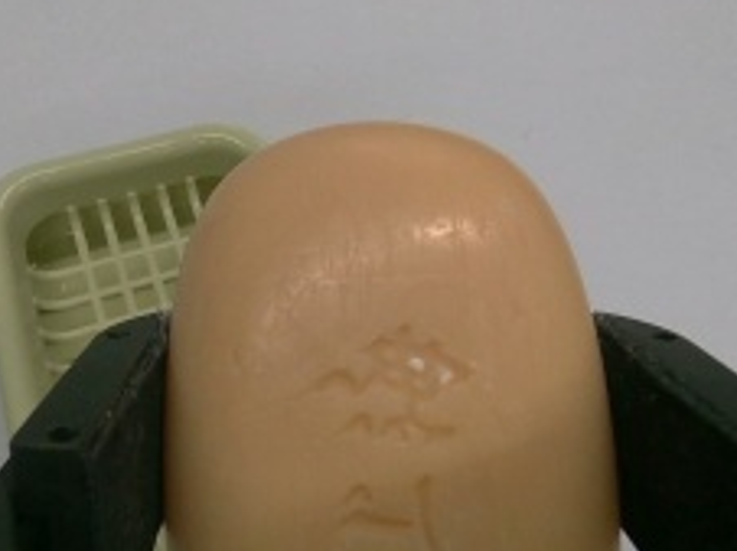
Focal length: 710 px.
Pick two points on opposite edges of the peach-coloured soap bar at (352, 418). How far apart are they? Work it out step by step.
Real span ≈ 5.0 cm
Edge pixels: (171, 418), (604, 418)
Apparent span = 604 - 171 = 433 px
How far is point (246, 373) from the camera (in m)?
0.08
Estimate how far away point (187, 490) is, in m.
0.08
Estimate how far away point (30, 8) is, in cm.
26.2
